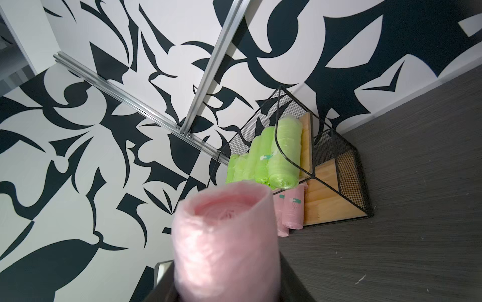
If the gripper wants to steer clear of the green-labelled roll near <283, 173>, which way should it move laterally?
left
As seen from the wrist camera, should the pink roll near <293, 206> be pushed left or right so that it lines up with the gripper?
left
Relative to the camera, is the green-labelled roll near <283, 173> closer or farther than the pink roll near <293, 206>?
closer
